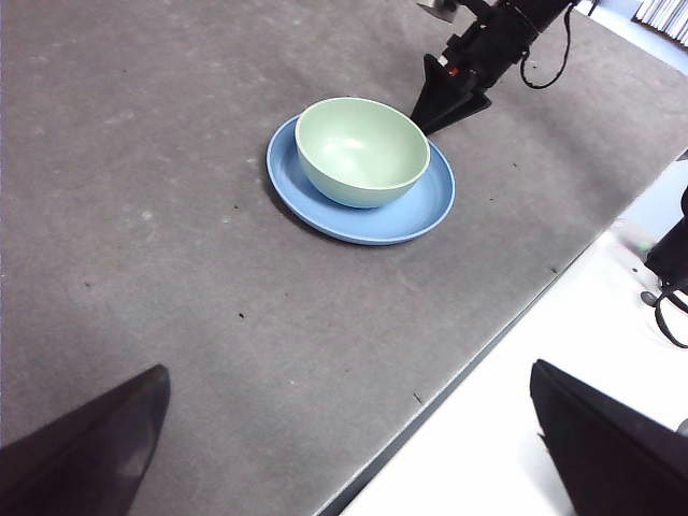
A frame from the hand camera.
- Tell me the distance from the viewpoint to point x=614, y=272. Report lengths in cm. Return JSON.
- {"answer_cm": 52.1}
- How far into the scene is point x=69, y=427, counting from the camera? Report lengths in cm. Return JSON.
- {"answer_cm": 9.0}
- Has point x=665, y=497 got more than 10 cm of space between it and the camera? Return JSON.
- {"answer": false}
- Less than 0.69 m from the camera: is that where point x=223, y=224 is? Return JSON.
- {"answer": true}
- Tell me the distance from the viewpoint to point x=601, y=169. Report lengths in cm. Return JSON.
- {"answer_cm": 63.5}
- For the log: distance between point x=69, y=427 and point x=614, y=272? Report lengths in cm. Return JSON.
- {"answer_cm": 54.3}
